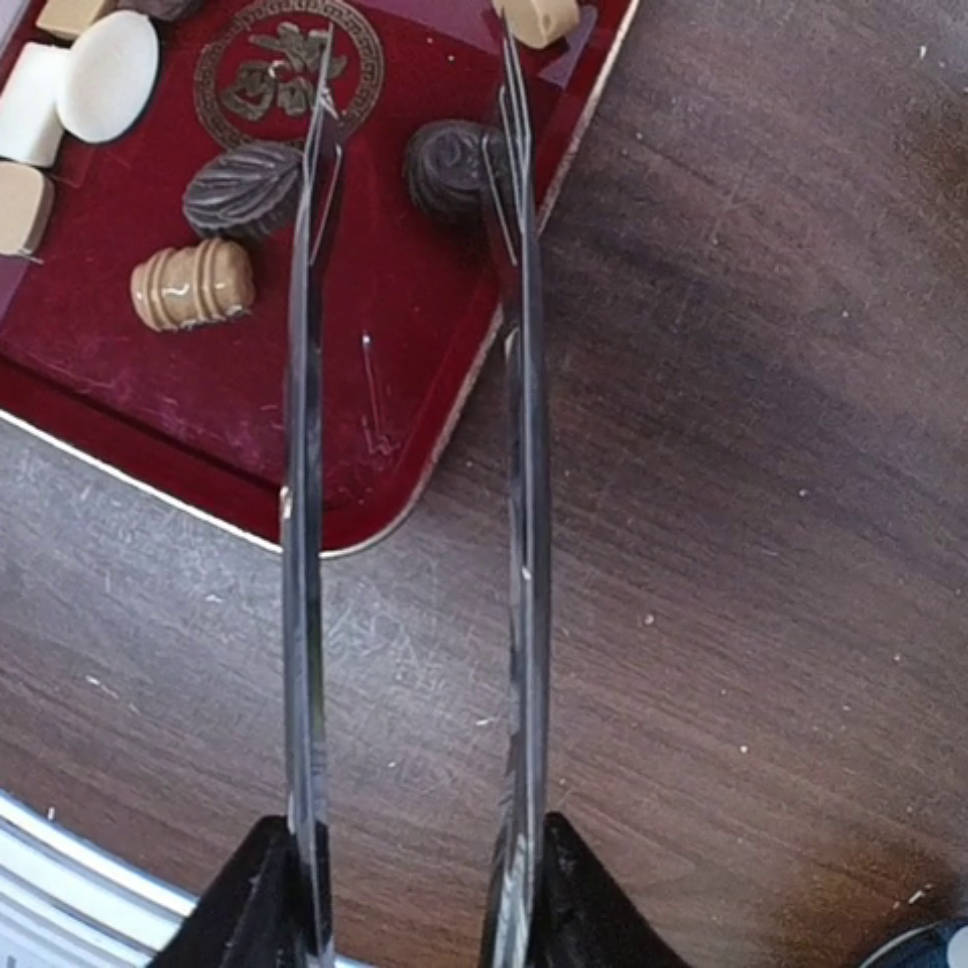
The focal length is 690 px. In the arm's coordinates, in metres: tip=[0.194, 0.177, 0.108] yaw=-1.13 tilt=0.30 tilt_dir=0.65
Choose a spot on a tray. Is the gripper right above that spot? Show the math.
Tray: pixel (178, 412)
Going straight down, the gripper lands at: (433, 625)
Error right in the image: about -0.071 m
Error up in the image: about 0.063 m
Image right, in the arm's axes = (cos(yaw), sin(yaw)) = (cos(-1.13), sin(-1.13)) = (0.427, -0.904)
Image up, in the arm's axes = (-sin(yaw), cos(yaw)) = (0.904, 0.427)
Move = error right * image right + error up * image up = -0.071 * (0.427, -0.904) + 0.063 * (0.904, 0.427) = (0.027, 0.091) m
Goal = tip + move = (0.194, 0.177) + (0.027, 0.091) = (0.221, 0.268) m
Length of the move = sqrt(0.027^2 + 0.091^2) = 0.095 m
Lined up (within 0.02 m)? 0.095 >= 0.02, so no
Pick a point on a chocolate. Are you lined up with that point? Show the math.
Chocolate: pixel (240, 196)
Going straight down, the gripper lands at: (433, 625)
Error right in the image: about -0.046 m
Error up in the image: about 0.118 m
Image right, in the arm's axes = (cos(yaw), sin(yaw)) = (cos(-1.13), sin(-1.13)) = (0.427, -0.904)
Image up, in the arm's axes = (-sin(yaw), cos(yaw)) = (0.904, 0.427)
Move = error right * image right + error up * image up = -0.046 * (0.427, -0.904) + 0.118 * (0.904, 0.427) = (0.087, 0.092) m
Goal = tip + move = (0.194, 0.177) + (0.087, 0.092) = (0.281, 0.269) m
Length of the move = sqrt(0.087^2 + 0.092^2) = 0.127 m
Lined up (within 0.02 m)? 0.127 >= 0.02, so no
